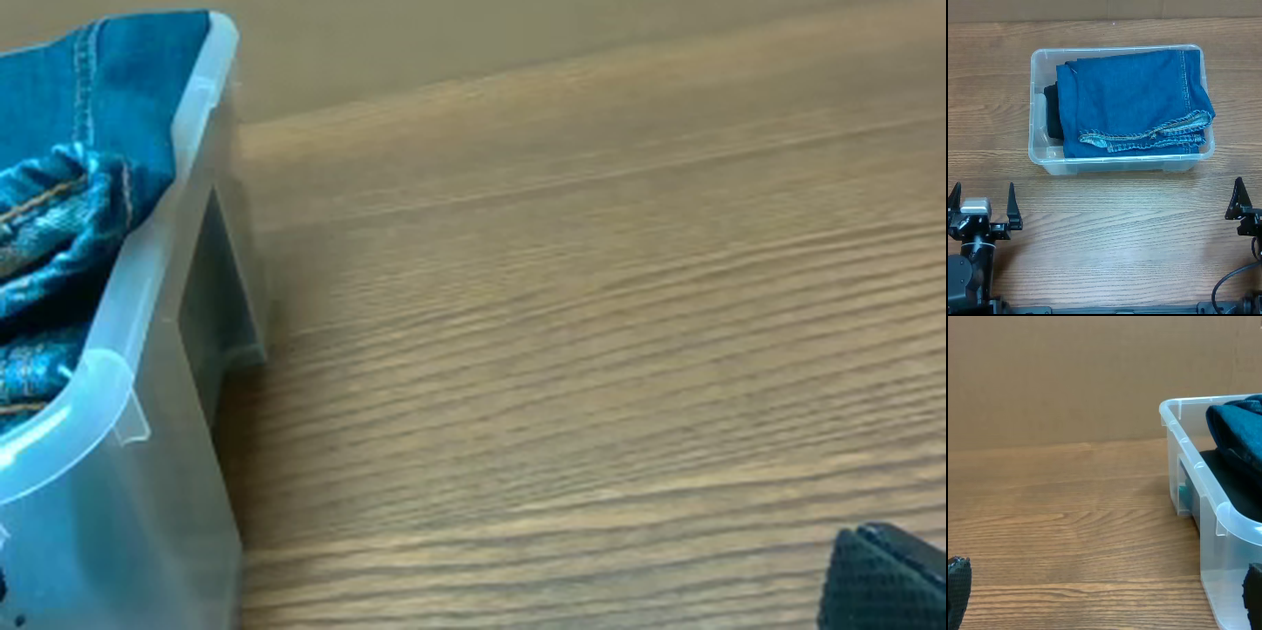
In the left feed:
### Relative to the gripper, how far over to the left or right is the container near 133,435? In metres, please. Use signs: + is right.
-0.063

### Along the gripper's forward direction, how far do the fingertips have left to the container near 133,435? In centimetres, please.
9.1

